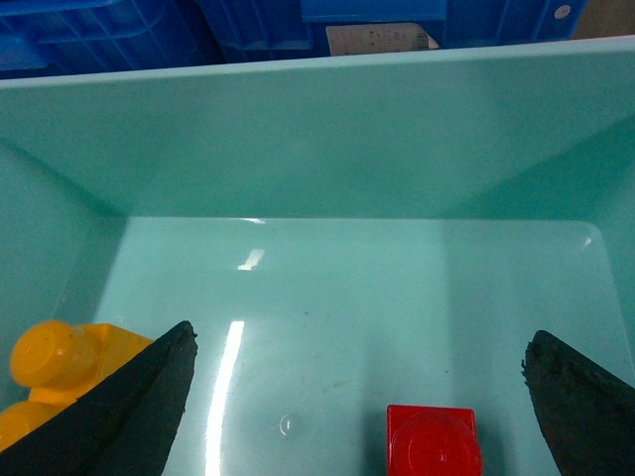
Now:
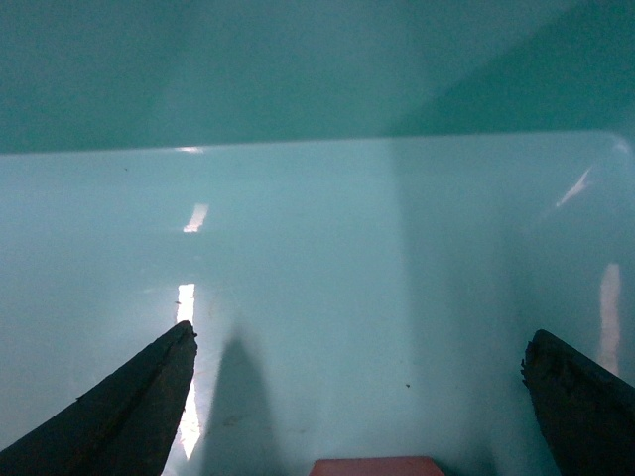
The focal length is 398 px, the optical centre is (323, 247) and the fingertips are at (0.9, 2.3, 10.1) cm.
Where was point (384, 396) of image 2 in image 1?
[431, 378]
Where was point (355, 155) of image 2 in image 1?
[418, 229]
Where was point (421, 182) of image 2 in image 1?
[460, 249]
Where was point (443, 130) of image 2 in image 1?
[475, 216]
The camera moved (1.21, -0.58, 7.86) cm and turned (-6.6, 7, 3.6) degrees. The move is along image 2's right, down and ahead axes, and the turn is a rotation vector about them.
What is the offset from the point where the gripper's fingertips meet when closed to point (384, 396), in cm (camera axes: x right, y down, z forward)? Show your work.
Same point in image 1: (431, 378)
Lens distortion: small
Without the rotation = (431, 378) rotated by (6.6, -7, -3.6) degrees = (384, 321)
Parallax in y = 321 - 396 = -75 px
Pixels from centre = 321 - 247 = 74 px
Depth = (focal length · move down - pixels from centre · move ahead) / parallax = (398 · (-0.58) - 74 · 7.86) / (-75) = (-230.84 - 581.64) / (-75) = -812.48 / (-75) = 10.8 cm
Right of the camera = (x - centre x) · depth / focal length = (384 - 323) · 10.8 / 398 = 1.7 cm
Down from the camera = (y - centre y) · depth / focal length = (396 - 247) · 10.8 / 398 = 4.0 cm
From the fingertips = (right, down, depth) - fingertips = (1.7, 4.0, 10.8) - (0.9, 2.3, 10.1) = (0.8, 1.7, 0.7) cm
Would the fingertips close on that exact spot? no
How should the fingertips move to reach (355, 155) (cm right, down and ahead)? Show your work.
Same point in image 1: (418, 229)
Lens distortion: small
Without the rotation = (418, 229) rotated by (6.6, -7, -3.6) degrees = (366, 179)
Parallax in y = 179 - 155 = 24 px
Pixels from centre = 179 - 247 = -68 px
Depth = (focal length · move down - pixels from centre · move ahead) / parallax = (398 · (-0.58) - (-68) · 7.86) / 24 = (-230.84 - (-534.48)) / 24 = 303.64 / 24 = 12.7 cm
Right of the camera = (x - centre x) · depth / focal length = (355 - 323) · 12.7 / 398 = 1.0 cm
Down from the camera = (y - centre y) · depth / focal length = (155 - 247) · 12.7 / 398 = -2.9 cm
From the fingertips = (right, down, depth) - fingertips = (1.0, -2.9, 12.7) - (0.9, 2.3, 10.1) = (0.1, -5.2, 2.6) cm
Would the fingertips close on that exact spot? no
